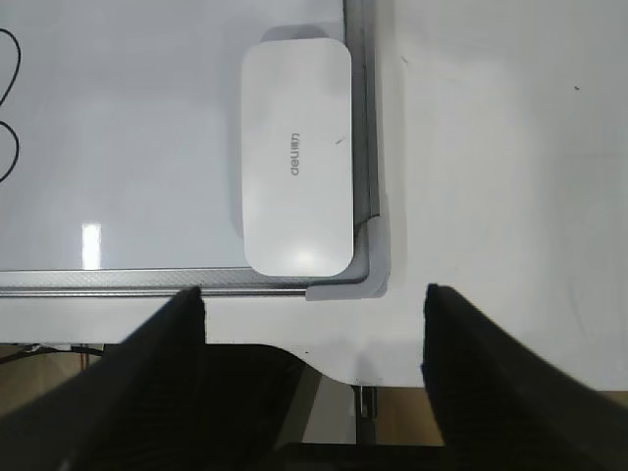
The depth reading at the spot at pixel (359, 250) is 28 cm.
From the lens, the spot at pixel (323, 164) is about 26 cm away.
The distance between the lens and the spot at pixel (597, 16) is 28 cm.
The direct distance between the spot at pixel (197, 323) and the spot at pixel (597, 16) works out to 29 cm.
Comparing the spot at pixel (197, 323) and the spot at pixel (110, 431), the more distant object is the spot at pixel (197, 323).
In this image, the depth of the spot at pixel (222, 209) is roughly 30 cm.
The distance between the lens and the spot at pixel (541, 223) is 28 cm.
